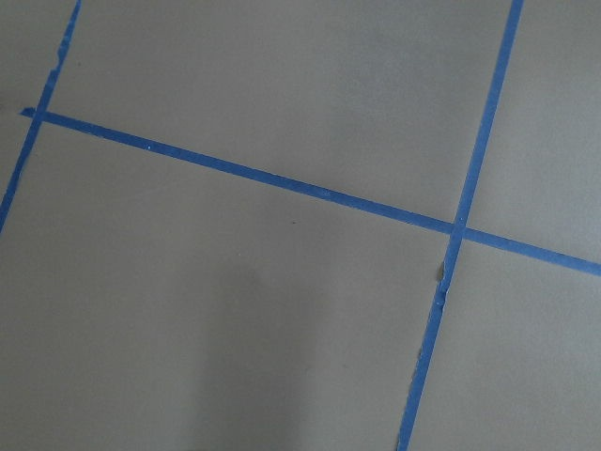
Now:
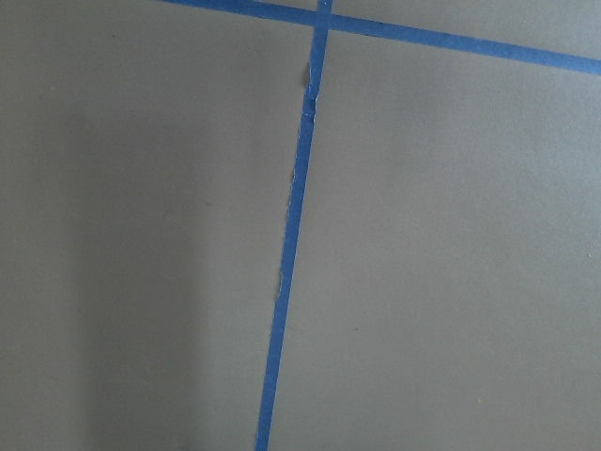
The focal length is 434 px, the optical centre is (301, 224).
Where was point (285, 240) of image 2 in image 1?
[405, 409]
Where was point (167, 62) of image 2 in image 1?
[331, 247]
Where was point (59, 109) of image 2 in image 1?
[241, 271]
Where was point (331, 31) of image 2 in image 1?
[464, 240]
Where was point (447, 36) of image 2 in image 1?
[562, 256]
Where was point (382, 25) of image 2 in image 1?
[507, 241]
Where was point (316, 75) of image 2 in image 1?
[449, 273]
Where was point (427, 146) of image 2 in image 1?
[541, 345]
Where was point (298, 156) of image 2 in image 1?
[426, 337]
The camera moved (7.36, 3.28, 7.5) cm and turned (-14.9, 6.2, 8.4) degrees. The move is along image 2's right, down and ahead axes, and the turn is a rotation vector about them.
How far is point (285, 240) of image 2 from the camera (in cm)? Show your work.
In image 1: (405, 409)
Lens distortion: small
Without the rotation = (405, 409) rotated by (14.9, -6.2, -8.4) degrees = (367, 272)
Parallax in x = 367 - 285 = 82 px
Pixels from centre = 367 - 301 = 66 px
Depth = (focal length * move right - pixels from centre * move ahead) / parallax = (434 * 7.36 - 66 * 7.5) / 82 = (3194.24 - 495) / 82 = 2699.24 / 82 = 32.9 cm
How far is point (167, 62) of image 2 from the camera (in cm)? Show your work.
In image 1: (331, 247)
Lens distortion: small
Without the rotation = (331, 247) rotated by (14.9, -6.2, -8.4) degrees = (279, 132)
Parallax in x = 279 - 167 = 112 px
Pixels from centre = 279 - 301 = -22 px
Depth = (focal length * move right - pixels from centre * move ahead) / parallax = (434 * 7.36 - (-22) * 7.5) / 112 = (3194.24 - (-165)) / 112 = 3359.24 / 112 = 30.0 cm
